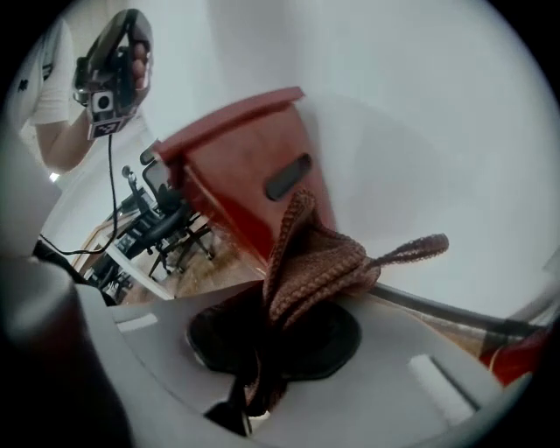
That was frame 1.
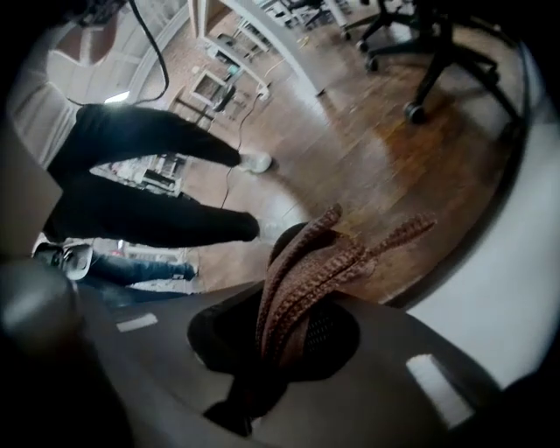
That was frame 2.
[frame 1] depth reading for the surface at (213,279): 0.74 meters
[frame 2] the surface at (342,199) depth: 0.37 meters
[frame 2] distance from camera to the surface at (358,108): 0.36 meters
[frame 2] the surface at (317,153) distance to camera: 0.44 meters
